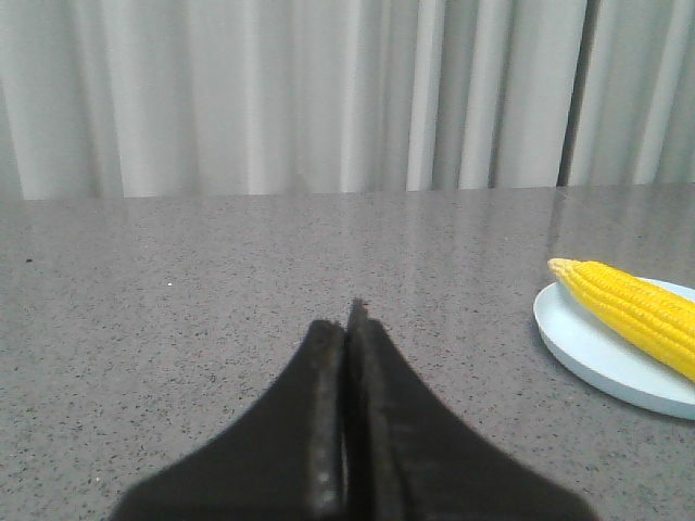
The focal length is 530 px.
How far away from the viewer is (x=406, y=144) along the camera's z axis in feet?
2.620

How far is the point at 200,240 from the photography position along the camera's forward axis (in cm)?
61.7

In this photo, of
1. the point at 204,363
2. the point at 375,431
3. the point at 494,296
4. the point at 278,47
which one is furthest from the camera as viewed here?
the point at 278,47

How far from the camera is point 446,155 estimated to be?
0.820 metres

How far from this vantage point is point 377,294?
49.9 centimetres

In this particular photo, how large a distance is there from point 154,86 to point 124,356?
430 millimetres

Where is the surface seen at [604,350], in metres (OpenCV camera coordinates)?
(0.198, 0.088, 0.415)

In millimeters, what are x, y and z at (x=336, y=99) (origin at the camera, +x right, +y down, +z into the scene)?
(-17, -194, 755)

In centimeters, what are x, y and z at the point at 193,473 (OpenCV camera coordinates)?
(-1.8, 2.7, 6.2)

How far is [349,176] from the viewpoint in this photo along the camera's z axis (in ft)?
2.583

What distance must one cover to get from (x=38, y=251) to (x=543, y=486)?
636 mm

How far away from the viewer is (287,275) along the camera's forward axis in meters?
0.536

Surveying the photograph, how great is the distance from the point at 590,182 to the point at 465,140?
226 millimetres

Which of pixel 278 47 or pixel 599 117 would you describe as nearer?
pixel 278 47

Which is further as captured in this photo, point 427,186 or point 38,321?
point 427,186

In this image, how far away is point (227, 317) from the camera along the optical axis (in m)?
0.459

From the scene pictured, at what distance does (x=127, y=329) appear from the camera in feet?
1.440

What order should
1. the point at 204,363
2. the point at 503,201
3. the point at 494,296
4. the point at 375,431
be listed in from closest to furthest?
1. the point at 375,431
2. the point at 204,363
3. the point at 494,296
4. the point at 503,201

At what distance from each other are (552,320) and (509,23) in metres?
0.492

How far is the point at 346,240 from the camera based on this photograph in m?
0.623

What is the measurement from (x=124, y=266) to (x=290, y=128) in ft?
1.062

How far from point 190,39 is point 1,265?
1.193 feet

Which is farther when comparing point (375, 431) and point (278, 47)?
point (278, 47)
